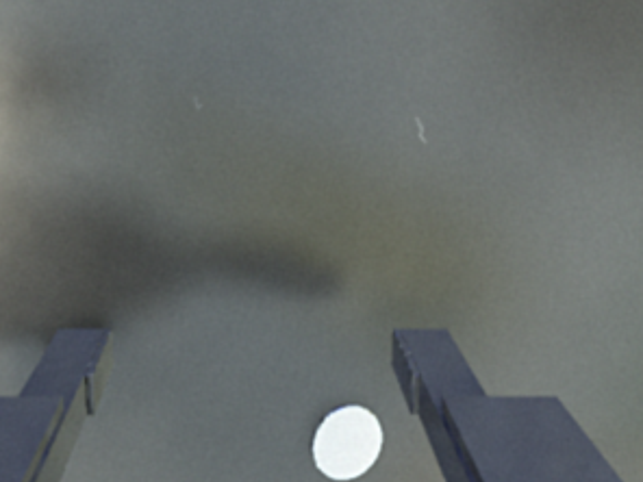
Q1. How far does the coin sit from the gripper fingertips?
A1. 4.7 centimeters

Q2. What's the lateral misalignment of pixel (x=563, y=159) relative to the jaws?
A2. 8.9 centimeters right

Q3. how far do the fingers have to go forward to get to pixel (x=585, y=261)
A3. 4.6 centimeters

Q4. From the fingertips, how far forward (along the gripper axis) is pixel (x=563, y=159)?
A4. 4.7 centimeters

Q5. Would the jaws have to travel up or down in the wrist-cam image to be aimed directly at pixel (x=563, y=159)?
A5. up

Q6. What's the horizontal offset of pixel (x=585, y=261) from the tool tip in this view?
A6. 9.7 centimeters right

